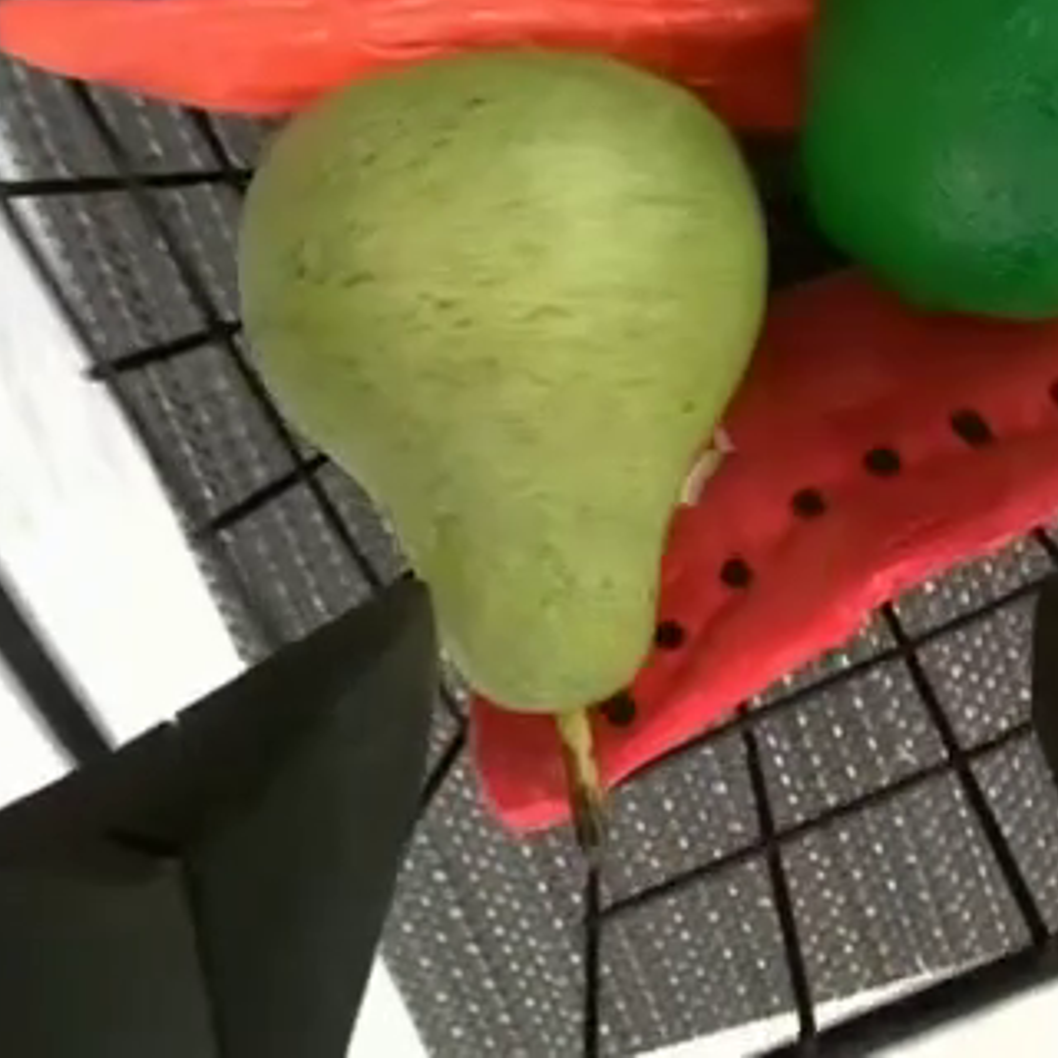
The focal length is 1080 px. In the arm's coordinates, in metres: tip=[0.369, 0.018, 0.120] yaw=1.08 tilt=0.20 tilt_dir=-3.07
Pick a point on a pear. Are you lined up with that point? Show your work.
Pear: at (504, 348)
Spot straight below the gripper: (767, 518)
Offset right in the image ~ -0.032 m
Offset up in the image ~ 0.027 m
Image right, in the arm's axes = (cos(yaw), sin(yaw)) = (cos(1.08), sin(1.08)) = (0.471, 0.882)
Image up, in the arm's axes = (-sin(yaw), cos(yaw)) = (-0.882, 0.471)
Move = offset right * image right + offset up * image up = -0.032 * (0.471, 0.882) + 0.027 * (-0.882, 0.471) = (-0.039, -0.016) m
Target = tip + move = (0.369, 0.018) + (-0.039, -0.016) = (0.330, 0.002) m
Length of the move = sqrt((-0.039)**2 + (-0.016)**2) = 0.042 m
Lined up (within 0.02 m)? 0.042 >= 0.02, so no
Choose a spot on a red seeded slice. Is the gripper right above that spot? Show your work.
Red seeded slice: at (930, 447)
Spot straight below the gripper: (767, 518)
Offset right in the image ~ 0.024 m
Offset up in the image ~ 0.010 m
Image right, in the arm's axes = (cos(yaw), sin(yaw)) = (cos(1.08), sin(1.08)) = (0.471, 0.882)
Image up, in the arm's axes = (-sin(yaw), cos(yaw)) = (-0.882, 0.471)
Move = offset right * image right + offset up * image up = 0.024 * (0.471, 0.882) + 0.010 * (-0.882, 0.471) = (0.002, 0.026) m
Target = tip + move = (0.369, 0.018) + (0.002, 0.026) = (0.371, 0.044) m
Length of the move = sqrt(0.002**2 + 0.026**2) = 0.026 m
Lined up (within 0.02 m)? 0.026 >= 0.02, so no
